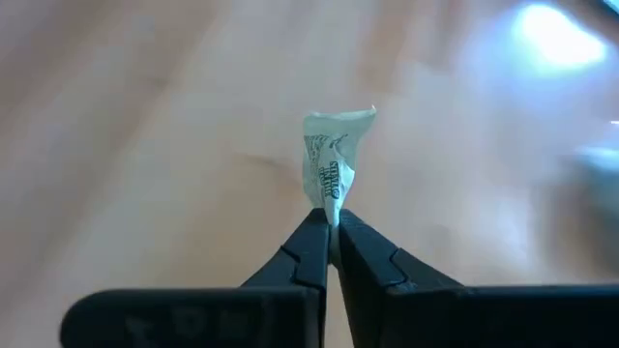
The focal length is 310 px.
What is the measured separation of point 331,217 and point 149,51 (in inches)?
5.69

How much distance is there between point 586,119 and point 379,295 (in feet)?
1.23

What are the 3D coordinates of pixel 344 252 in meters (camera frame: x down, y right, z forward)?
(0.023, 0.011, 0.089)

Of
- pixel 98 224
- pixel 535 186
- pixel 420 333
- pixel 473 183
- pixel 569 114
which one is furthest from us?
pixel 569 114

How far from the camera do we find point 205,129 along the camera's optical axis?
0.17 meters

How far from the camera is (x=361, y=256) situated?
0.244ft

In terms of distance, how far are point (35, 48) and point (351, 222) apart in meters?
0.17

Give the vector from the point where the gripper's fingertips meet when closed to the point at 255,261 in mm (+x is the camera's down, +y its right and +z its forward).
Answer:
(25, -36, 46)

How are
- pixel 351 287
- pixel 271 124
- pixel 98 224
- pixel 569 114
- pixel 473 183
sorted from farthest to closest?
pixel 569 114 > pixel 473 183 > pixel 271 124 > pixel 98 224 > pixel 351 287

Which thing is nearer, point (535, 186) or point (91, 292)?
point (91, 292)

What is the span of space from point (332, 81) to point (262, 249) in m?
0.12

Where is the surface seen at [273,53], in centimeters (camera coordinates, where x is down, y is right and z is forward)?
(-7.6, -2.2, 20.2)

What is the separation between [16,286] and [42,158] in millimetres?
53

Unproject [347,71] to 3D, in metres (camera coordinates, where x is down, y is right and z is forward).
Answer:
(-0.071, 0.028, 0.220)

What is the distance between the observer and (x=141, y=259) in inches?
5.42

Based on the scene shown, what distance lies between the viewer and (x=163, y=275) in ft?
0.46

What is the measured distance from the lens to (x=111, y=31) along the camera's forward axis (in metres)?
0.17

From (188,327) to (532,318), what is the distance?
3.9 cm

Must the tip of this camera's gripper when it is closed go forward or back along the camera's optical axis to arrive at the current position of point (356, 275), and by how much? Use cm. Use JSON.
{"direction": "back", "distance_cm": 2.9}

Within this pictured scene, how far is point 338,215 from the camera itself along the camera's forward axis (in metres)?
0.10

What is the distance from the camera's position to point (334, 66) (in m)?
0.22

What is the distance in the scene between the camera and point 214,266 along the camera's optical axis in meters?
0.15

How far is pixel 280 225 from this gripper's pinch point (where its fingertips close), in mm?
62

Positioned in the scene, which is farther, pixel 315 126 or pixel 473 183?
pixel 473 183

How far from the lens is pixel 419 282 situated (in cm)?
6.1

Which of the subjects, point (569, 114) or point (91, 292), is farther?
point (569, 114)

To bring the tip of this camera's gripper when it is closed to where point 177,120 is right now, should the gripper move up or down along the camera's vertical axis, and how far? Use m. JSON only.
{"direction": "up", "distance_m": 0.046}
